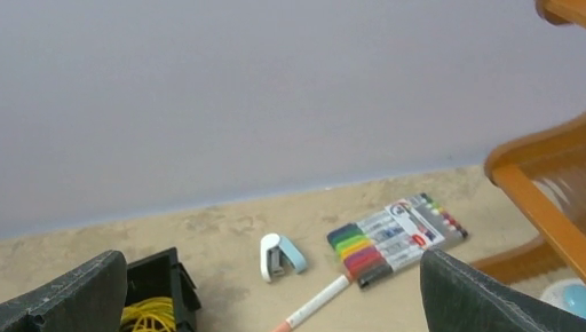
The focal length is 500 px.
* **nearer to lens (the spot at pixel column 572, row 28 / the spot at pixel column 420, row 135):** The spot at pixel column 572, row 28.
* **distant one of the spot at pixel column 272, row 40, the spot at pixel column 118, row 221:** The spot at pixel column 118, row 221.
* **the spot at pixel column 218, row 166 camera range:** 74.1 centimeters.
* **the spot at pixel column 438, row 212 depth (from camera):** 61.4 centimeters.
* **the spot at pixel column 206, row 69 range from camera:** 65.1 centimeters.
